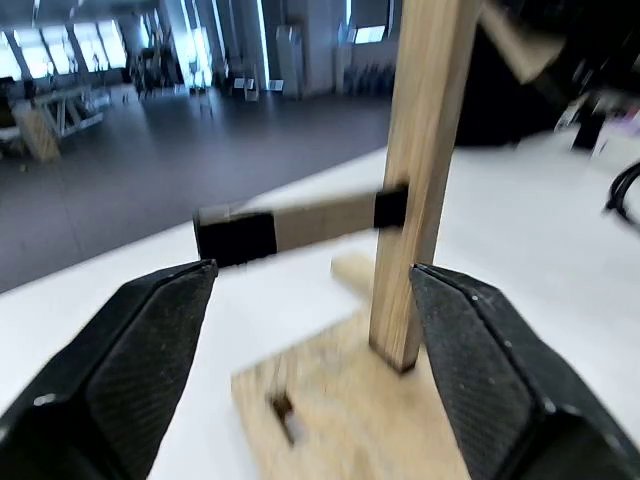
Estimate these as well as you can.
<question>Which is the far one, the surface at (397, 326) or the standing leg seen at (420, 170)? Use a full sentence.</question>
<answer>Of the surface at (397, 326) and the standing leg seen at (420, 170), the camera is farther from the surface at (397, 326).</answer>
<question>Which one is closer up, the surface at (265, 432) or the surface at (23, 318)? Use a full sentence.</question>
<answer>From the camera's viewpoint, the closer of the surface at (265, 432) and the surface at (23, 318) is the surface at (265, 432).</answer>
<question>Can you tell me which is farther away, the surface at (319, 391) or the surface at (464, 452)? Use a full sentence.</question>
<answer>In terms of distance to the camera, between the surface at (319, 391) and the surface at (464, 452) the larger belongs to the surface at (319, 391).</answer>
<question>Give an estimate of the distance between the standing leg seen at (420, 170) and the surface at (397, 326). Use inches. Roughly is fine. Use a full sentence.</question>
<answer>The segment joining the standing leg seen at (420, 170) and the surface at (397, 326) has a length of 4 inches.</answer>
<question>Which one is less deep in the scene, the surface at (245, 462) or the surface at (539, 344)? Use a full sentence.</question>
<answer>Between the surface at (245, 462) and the surface at (539, 344), the one more in the foreground is the surface at (539, 344).</answer>
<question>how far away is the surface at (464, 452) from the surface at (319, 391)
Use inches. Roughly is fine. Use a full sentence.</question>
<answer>Between the surface at (319, 391) and the surface at (464, 452), the distance is 6 inches.</answer>
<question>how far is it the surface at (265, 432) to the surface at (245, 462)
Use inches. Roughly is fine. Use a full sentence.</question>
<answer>The estimated distance from the surface at (245, 462) to the surface at (265, 432) is 1 inch.</answer>
